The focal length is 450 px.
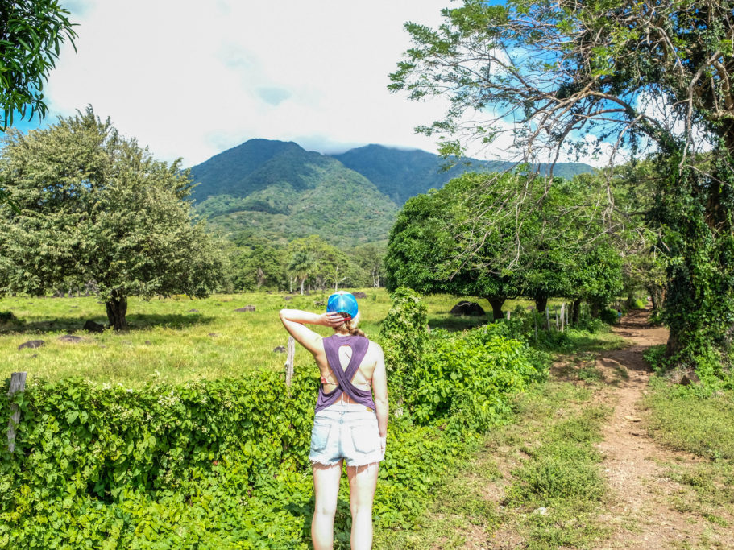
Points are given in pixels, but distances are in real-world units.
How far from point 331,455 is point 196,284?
88.9ft

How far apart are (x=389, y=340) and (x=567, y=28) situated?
916cm

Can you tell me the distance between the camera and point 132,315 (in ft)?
105

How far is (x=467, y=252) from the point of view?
13379 mm

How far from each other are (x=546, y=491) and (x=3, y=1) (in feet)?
29.3

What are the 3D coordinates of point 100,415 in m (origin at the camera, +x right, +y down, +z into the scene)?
(-3.00, 1.58, 5.07)

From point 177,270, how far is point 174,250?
4.77 ft

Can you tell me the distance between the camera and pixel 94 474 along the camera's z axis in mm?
5000

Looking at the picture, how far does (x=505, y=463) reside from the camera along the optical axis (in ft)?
24.7

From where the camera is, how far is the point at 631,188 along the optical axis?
14563 mm

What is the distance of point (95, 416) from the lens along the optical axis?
5.04 metres

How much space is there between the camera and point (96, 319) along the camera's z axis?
29.2m

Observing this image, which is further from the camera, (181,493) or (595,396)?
(595,396)

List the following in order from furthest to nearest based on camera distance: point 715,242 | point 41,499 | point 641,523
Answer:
1. point 715,242
2. point 641,523
3. point 41,499

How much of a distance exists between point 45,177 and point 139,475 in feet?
74.6

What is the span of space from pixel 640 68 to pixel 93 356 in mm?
19980

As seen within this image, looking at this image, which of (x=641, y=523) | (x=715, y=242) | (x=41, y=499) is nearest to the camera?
(x=41, y=499)

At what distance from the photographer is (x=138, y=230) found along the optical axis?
78.0ft

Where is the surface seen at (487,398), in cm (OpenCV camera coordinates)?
(269, 277, 1019)

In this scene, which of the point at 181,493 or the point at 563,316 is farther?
the point at 563,316

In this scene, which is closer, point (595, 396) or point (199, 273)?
point (595, 396)

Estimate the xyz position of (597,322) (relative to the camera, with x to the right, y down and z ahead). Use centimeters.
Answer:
(1540, 318, 3038)

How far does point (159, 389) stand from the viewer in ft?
19.0
